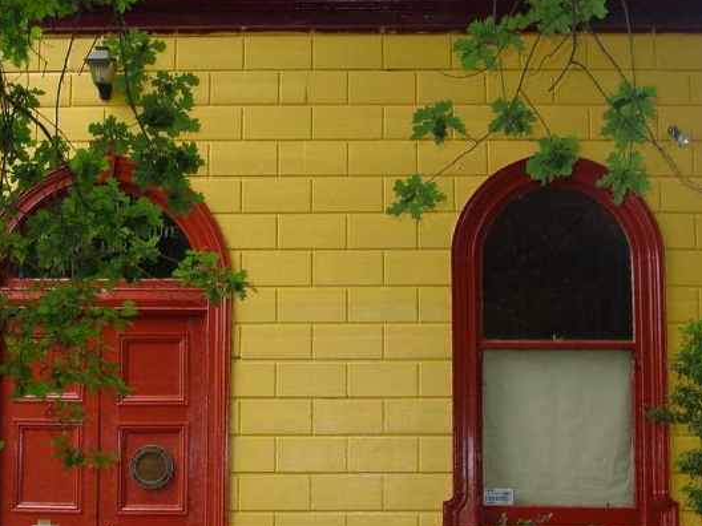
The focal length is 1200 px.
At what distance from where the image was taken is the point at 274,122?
26.4 feet

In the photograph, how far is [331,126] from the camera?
804 centimetres

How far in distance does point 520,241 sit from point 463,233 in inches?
16.8

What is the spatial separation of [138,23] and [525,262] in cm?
308

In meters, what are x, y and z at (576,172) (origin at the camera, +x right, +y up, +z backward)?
(1.51, 0.61, -8.10)

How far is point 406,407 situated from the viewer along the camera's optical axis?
25.6 feet

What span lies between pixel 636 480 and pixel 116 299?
3.63 metres

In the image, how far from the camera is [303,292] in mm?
7902

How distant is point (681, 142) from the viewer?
7942 mm

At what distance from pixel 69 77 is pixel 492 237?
307 centimetres

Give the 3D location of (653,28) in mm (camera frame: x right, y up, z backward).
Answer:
(2033, 1576, -8161)

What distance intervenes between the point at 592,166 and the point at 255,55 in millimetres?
2383

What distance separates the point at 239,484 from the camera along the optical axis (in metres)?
7.72

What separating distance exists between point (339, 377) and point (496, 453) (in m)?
1.17

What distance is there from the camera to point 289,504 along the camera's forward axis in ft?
25.3

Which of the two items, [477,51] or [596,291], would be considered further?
[596,291]

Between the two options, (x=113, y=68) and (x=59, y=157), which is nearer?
(x=59, y=157)

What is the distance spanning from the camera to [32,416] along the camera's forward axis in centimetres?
794

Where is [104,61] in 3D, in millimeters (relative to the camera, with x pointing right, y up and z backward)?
(-1620, 1322, -7854)

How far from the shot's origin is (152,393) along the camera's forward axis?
7963 mm
